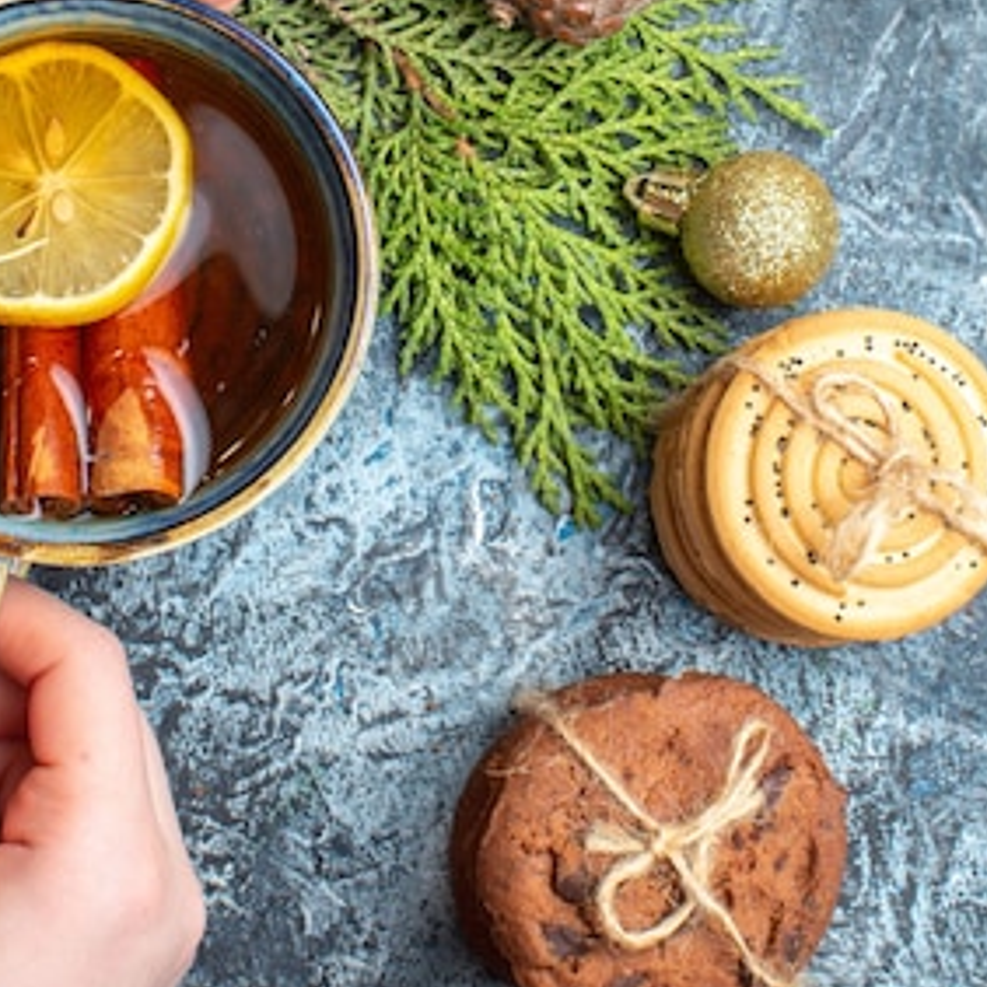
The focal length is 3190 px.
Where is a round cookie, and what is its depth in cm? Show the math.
Location: (649, 855)
Endpoints: (460, 908), (845, 799)
Span in pixels = √((845 - 460)² + (908 - 799)²) = 400 px
True span ≈ 7.6 cm
Distance from the camera = focal length × true span / span in pixels = 3190 × 7.6 / 400 = 60.6 cm
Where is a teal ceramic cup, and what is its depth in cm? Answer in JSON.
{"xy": [239, 323], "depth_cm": 60.1}
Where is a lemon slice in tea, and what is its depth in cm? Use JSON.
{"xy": [47, 183], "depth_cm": 58.3}
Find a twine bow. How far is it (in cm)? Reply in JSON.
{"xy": [670, 841], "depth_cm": 59.4}
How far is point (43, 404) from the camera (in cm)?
58.6
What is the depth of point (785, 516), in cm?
60.3
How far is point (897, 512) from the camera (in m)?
0.60
